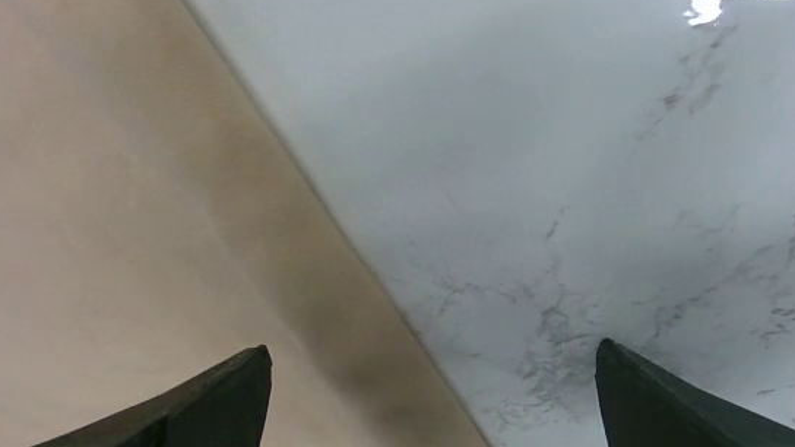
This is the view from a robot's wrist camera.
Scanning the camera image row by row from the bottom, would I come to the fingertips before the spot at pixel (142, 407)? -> no
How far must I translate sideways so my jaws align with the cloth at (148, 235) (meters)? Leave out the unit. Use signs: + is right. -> -0.083
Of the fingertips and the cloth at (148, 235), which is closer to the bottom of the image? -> the fingertips
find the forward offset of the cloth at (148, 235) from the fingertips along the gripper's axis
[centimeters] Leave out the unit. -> 3.6
